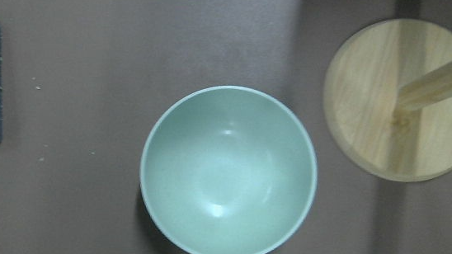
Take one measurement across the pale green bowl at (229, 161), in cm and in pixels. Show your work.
Actual span ~ 13.4 cm
Opposite edges: (140, 173), (316, 173)
Span in the image = 316 - 140 = 176 px
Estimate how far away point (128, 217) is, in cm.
34.3
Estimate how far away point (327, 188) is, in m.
0.344
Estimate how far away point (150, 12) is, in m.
0.365
